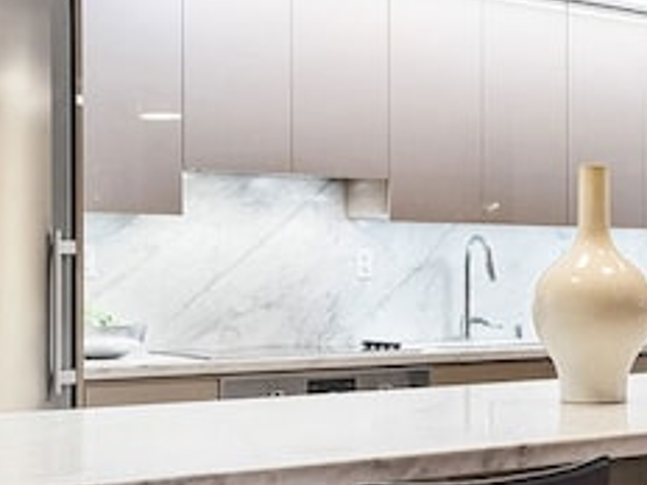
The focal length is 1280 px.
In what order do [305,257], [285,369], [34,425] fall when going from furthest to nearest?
[305,257], [285,369], [34,425]

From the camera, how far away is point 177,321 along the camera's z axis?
4867 mm

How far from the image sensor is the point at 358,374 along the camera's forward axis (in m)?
4.45

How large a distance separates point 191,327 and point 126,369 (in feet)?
2.70

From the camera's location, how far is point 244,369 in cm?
425

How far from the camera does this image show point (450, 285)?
544 centimetres

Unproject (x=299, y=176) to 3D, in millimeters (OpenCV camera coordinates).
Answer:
(-83, -249, 4988)

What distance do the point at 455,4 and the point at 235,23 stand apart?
96cm

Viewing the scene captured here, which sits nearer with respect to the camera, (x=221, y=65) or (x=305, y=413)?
(x=305, y=413)

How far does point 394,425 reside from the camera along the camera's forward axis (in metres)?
2.24

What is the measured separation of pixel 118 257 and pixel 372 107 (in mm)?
1072

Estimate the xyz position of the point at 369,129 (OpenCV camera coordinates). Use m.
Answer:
(0.18, -0.42, 4.88)

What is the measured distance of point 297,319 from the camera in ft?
16.8

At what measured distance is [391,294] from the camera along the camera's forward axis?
5.32 metres

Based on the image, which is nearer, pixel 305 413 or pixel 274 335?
pixel 305 413

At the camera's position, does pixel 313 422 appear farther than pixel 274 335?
No

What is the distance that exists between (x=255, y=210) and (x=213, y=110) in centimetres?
59

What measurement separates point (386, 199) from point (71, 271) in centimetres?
140

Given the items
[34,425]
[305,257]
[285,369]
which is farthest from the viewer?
[305,257]

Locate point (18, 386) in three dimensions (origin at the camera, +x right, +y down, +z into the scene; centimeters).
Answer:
(-87, 42, 391)

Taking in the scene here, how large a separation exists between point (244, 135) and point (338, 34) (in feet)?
1.79

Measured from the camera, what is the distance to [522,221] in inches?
205

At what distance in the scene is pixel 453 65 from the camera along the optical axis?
16.6ft
